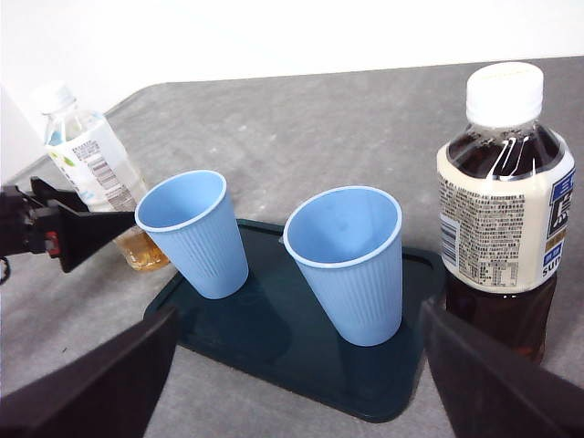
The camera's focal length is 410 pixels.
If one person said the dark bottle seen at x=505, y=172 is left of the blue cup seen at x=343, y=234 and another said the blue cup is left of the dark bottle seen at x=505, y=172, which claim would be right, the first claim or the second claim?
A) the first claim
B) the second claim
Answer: B) the second claim
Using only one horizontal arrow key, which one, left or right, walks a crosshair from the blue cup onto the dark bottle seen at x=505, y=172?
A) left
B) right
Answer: B) right
